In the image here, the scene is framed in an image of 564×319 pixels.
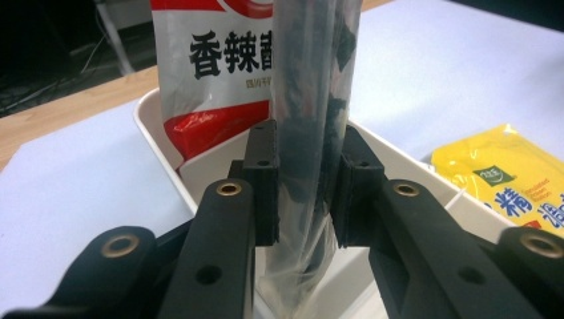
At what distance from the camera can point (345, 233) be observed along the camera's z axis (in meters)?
0.090

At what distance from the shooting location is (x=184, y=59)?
6.14 inches

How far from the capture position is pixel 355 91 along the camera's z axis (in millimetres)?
343

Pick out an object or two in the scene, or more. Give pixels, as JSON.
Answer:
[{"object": "clear film", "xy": [313, 133]}]

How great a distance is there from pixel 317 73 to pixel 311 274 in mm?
71

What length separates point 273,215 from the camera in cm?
8.6

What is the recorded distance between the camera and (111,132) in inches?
11.68

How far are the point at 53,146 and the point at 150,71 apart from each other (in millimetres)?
171

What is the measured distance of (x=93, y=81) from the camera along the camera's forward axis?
1.500 metres

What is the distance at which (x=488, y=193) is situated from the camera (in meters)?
0.223

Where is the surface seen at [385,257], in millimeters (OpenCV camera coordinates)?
(27, 26, 75)

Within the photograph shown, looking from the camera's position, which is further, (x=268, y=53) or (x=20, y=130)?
(x=20, y=130)

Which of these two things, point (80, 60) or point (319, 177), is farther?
point (80, 60)

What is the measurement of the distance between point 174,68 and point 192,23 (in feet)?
0.084

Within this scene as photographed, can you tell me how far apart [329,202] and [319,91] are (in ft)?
0.123

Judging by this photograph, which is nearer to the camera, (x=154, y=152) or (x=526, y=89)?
(x=154, y=152)

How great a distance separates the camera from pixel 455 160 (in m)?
0.248

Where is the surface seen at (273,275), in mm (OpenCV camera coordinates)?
(-3, 43, 105)
